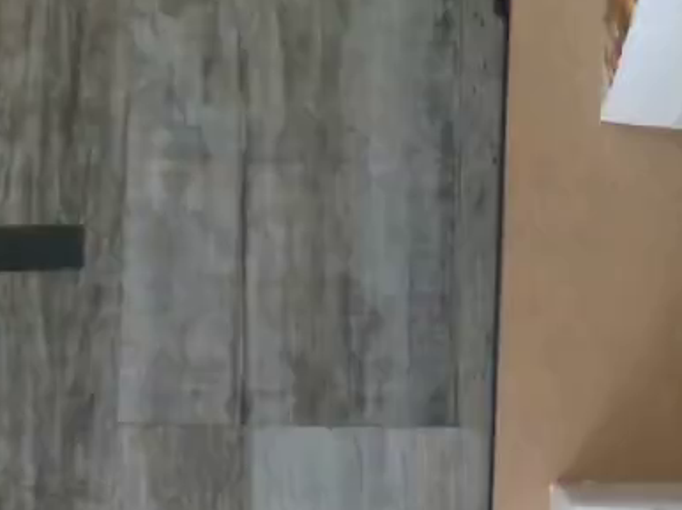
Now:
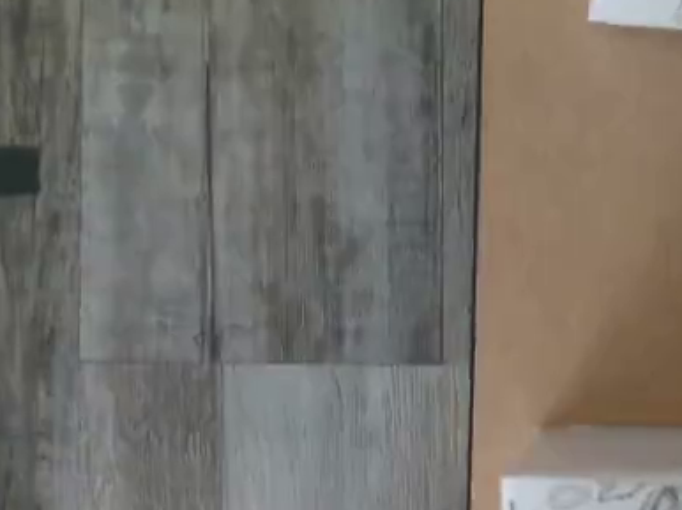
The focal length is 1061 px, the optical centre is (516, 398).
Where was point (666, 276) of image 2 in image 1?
[670, 347]
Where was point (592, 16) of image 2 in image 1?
[604, 117]
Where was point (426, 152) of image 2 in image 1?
[444, 234]
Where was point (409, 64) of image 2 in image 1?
[428, 155]
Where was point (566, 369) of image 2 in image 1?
[579, 431]
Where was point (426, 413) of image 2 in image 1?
[441, 474]
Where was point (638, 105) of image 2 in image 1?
[644, 195]
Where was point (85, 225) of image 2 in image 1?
[126, 297]
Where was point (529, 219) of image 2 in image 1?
[546, 295]
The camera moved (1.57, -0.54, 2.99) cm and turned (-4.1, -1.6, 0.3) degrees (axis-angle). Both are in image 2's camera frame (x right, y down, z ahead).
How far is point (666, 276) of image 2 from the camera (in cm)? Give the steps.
In image 1: (670, 347)
Lens distortion: small
Without the rotation = (670, 347) rotated by (4.1, 1.6, -0.3) degrees = (701, 269)
Shift in x = 701 - 666 = 35 px
Pixels from centre = 701 - 516 = 185 px
Depth = (focal length × move right - pixels from centre × move ahead) / shift = (1061 × 1.57 - 185 × 2.99) / 35 = (1665.77 - 553.15) / 35 = 1112.62 / 35 = 31.8 cm
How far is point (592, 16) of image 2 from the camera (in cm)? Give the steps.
In image 1: (604, 117)
Lens distortion: small
Without the rotation = (604, 117) rotated by (4.1, 1.6, -0.3) degrees = (634, 33)
Shift in x = 634 - 592 = 42 px
Pixels from centre = 634 - 516 = 118 px
Depth = (focal length × move right - pixels from centre × move ahead) / shift = (1061 × 1.57 - 118 × 2.99) / 42 = (1665.77 - 352.82) / 42 = 1312.95 / 42 = 31.3 cm
